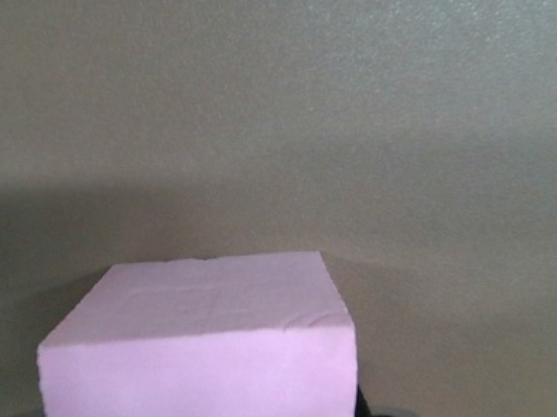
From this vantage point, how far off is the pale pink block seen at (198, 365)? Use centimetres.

10.3 cm

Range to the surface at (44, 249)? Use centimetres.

16.2 cm

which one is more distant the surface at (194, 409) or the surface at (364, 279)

the surface at (364, 279)

